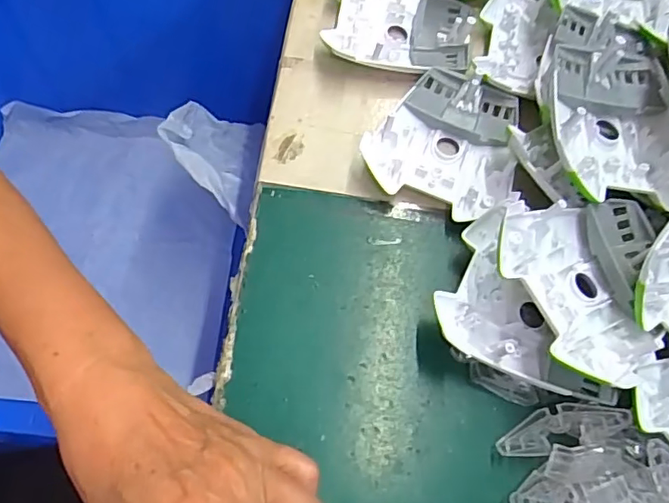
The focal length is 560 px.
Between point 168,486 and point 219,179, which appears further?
point 219,179

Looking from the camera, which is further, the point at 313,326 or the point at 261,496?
the point at 313,326

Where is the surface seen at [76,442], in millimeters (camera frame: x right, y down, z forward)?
(-107, 79, 230)

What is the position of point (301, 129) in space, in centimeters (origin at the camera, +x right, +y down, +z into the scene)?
(-2.3, -8.4, 38.3)

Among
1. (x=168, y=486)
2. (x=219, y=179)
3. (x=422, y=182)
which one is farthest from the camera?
(x=219, y=179)

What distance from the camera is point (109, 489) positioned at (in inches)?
8.92

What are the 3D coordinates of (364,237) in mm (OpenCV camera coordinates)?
(19, -9, 350)

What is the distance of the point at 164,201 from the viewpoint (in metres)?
0.764

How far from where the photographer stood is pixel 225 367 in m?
0.311

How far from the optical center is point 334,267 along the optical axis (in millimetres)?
341

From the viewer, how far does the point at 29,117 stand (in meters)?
0.798

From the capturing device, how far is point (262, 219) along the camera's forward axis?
1.163 ft

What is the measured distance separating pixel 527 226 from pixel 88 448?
0.778ft

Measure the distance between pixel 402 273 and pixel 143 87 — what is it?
0.564 m

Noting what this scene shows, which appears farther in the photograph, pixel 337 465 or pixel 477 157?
pixel 477 157

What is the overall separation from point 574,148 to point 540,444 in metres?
0.164

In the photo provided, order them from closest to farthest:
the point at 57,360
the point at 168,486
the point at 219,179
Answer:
the point at 168,486 → the point at 57,360 → the point at 219,179

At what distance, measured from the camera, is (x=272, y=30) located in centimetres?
63.8

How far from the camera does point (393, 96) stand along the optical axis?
15.68 inches

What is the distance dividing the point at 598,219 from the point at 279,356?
0.644 ft

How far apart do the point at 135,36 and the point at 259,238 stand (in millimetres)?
469

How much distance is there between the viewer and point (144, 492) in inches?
8.71

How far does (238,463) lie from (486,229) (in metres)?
0.193
